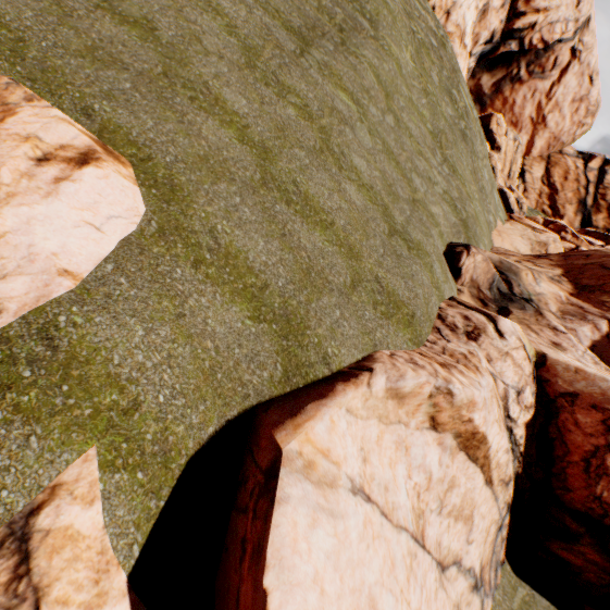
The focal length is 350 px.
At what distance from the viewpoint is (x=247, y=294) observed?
6131mm

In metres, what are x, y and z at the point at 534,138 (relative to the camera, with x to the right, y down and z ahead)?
(30.17, -21.82, 47.93)

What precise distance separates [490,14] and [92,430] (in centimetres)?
4871

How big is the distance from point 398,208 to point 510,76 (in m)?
44.9

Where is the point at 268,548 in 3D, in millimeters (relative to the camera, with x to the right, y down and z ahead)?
(-372, 2428, 3338)

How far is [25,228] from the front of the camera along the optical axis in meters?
4.20

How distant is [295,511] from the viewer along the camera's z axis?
382cm

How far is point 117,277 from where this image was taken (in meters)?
4.73

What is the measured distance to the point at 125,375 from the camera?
13.8 ft

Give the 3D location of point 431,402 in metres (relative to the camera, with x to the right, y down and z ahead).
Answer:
(2.46, 1.92, 6.79)

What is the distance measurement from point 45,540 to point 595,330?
15638mm

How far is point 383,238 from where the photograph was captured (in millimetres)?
9896

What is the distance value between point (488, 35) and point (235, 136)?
140 feet

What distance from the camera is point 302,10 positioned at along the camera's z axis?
538 inches

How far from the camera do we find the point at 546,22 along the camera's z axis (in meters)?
38.4

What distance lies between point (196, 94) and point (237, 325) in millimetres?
5666

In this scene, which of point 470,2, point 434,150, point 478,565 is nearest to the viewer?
point 478,565

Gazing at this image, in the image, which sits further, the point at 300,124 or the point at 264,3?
the point at 264,3

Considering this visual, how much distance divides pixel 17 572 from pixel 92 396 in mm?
1655

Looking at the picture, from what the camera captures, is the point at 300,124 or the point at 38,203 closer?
the point at 38,203

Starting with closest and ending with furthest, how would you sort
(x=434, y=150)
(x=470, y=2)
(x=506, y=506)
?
(x=506, y=506)
(x=434, y=150)
(x=470, y=2)

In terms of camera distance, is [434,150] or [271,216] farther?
[434,150]

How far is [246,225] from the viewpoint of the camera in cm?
684
